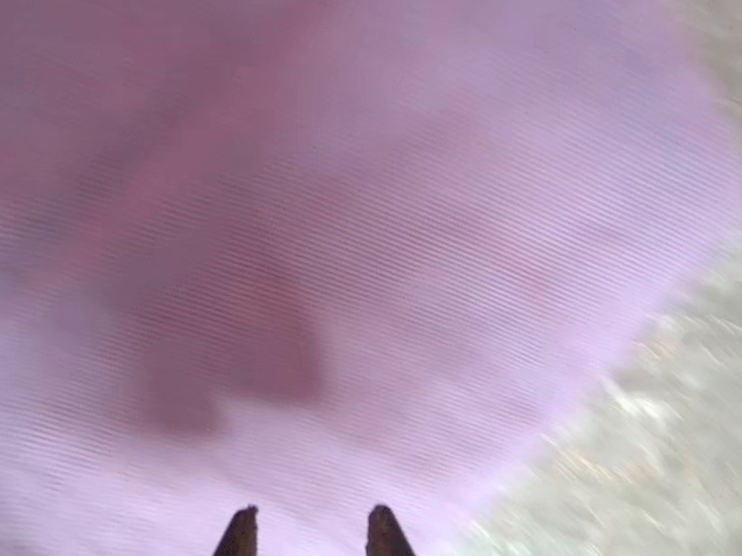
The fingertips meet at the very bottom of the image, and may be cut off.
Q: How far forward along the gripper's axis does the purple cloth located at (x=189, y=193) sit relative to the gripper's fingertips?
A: approx. 58 mm
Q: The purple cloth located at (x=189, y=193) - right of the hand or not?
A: no
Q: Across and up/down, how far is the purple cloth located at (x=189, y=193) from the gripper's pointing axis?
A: left: 32 mm, then up: 51 mm
